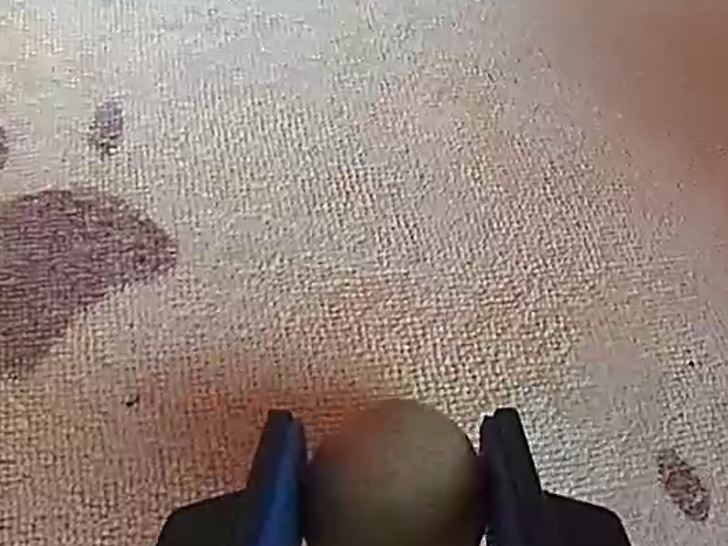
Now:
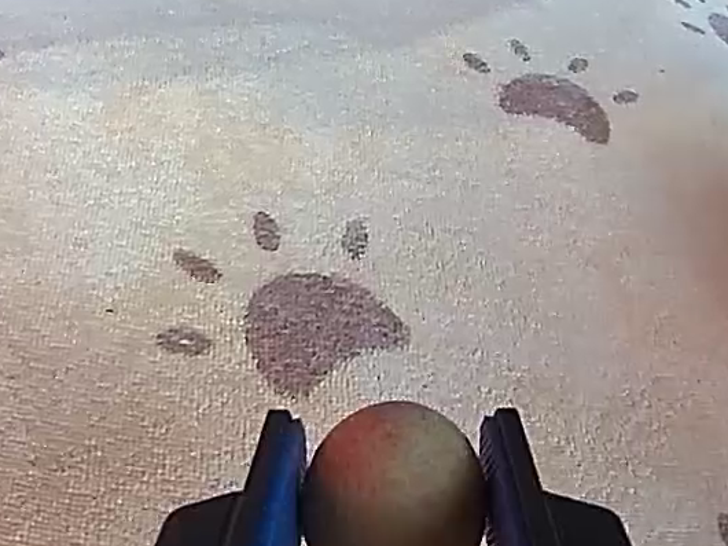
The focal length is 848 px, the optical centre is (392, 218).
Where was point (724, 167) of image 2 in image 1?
out of view
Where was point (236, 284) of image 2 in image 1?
out of view
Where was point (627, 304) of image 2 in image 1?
[500, 147]
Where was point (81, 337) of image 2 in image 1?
out of view
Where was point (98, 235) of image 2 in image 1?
out of view
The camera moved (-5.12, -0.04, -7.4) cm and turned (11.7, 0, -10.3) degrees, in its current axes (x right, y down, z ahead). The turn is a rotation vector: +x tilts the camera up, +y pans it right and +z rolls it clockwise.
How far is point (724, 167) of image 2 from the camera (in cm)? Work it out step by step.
Match in image 1: out of view, so can't triangulate
Depth by eye ~ 32.9 cm
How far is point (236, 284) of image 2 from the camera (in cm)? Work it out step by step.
Match in image 1: out of view, so can't triangulate
Depth by eye ~ 23.1 cm
